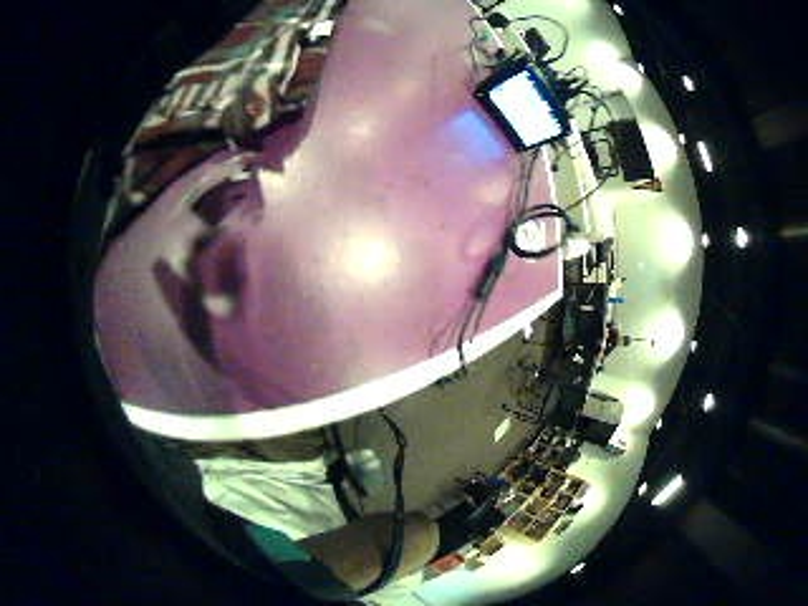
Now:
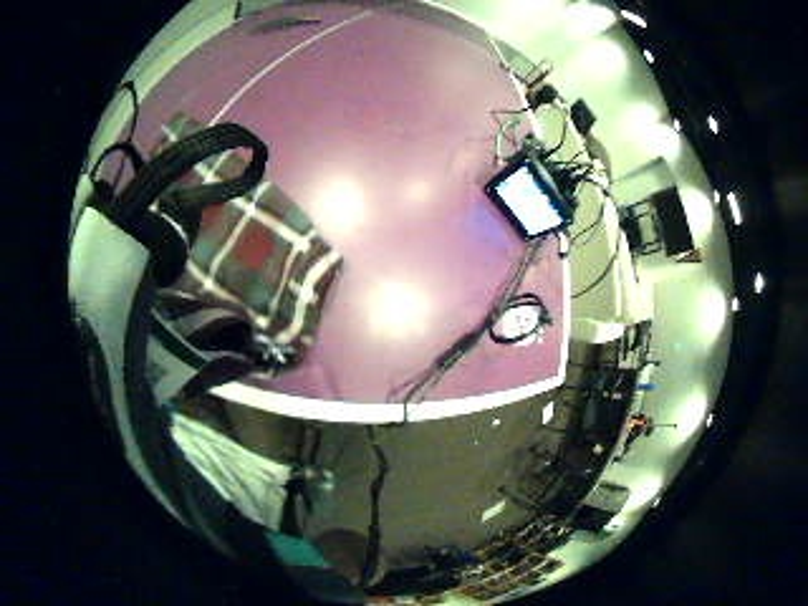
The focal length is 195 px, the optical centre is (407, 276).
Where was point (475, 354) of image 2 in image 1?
[507, 273]
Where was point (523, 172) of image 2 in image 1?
[524, 78]
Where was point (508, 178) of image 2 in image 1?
[504, 83]
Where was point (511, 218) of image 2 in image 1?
[506, 127]
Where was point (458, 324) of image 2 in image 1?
[480, 246]
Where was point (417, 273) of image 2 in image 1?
[431, 187]
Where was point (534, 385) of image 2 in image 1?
[544, 300]
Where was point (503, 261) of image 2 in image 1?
[506, 173]
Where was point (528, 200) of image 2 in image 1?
[527, 108]
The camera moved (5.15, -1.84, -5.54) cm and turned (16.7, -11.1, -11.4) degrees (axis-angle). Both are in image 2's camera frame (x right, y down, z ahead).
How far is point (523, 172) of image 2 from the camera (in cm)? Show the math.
Match in image 1: (524, 78)
Lens distortion: too large to triangulate
Depth by eye: about 21.9 cm
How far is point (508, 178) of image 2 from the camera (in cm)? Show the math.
Match in image 1: (504, 83)
Lens distortion: too large to triangulate
Depth by eye: about 24.1 cm
